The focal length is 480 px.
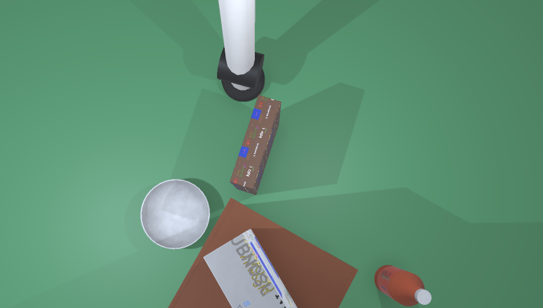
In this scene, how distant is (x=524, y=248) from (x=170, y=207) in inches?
38.22

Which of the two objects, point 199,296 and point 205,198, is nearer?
point 199,296

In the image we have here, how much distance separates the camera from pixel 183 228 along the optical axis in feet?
4.27

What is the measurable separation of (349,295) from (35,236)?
866 millimetres

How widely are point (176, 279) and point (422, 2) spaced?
104.9 cm

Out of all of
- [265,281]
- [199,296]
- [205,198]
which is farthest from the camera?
[205,198]

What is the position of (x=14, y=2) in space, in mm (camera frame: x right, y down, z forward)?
(-746, -438, 1390)

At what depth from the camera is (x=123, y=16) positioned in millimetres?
1386

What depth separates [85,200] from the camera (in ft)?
4.31

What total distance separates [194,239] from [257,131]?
374 millimetres

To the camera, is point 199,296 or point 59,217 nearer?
point 199,296

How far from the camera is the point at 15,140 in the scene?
133.6 centimetres

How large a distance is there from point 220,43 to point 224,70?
0.704 ft

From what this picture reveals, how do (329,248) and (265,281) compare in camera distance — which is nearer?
(265,281)

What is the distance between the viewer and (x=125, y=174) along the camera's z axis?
1.32 metres

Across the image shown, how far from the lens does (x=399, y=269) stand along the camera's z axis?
1.17 metres

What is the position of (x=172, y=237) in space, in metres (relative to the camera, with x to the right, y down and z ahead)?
(-0.265, 0.224, 1.283)

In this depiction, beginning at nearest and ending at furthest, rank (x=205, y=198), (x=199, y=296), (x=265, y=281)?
(x=265, y=281), (x=199, y=296), (x=205, y=198)

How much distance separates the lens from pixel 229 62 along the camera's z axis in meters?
1.15

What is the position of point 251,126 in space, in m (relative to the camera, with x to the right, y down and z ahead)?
(-0.044, -0.061, 1.068)

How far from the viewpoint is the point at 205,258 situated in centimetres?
58.1

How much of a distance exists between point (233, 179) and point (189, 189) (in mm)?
278

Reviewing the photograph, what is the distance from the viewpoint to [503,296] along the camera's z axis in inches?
50.70
